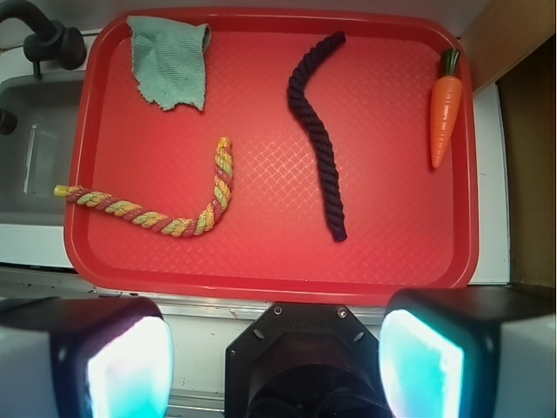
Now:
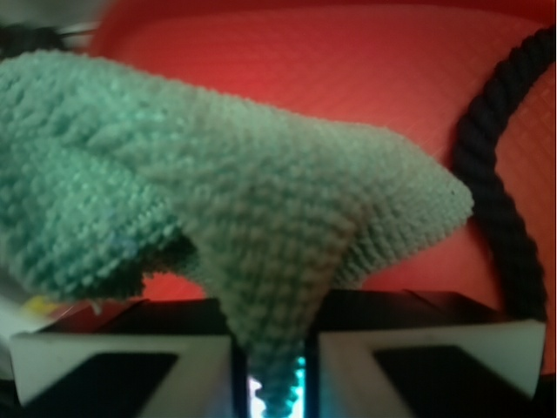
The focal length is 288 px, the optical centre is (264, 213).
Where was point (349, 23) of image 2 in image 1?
[248, 34]
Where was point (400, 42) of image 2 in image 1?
[271, 43]
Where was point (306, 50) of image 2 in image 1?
[229, 45]
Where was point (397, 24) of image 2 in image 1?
[270, 35]
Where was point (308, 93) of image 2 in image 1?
[231, 64]
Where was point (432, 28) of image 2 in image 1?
[285, 37]
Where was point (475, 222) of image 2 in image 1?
[305, 116]
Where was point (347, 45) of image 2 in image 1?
[248, 44]
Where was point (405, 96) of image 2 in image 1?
[273, 66]
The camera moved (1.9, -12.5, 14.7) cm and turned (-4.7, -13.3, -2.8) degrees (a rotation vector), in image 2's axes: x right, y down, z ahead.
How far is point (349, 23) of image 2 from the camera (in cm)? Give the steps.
In image 1: (248, 34)
Lens distortion: too large to triangulate
Depth ~ 13.9 cm
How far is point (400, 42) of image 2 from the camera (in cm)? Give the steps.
In image 1: (271, 43)
Lens distortion: too large to triangulate
Depth ~ 13.3 cm
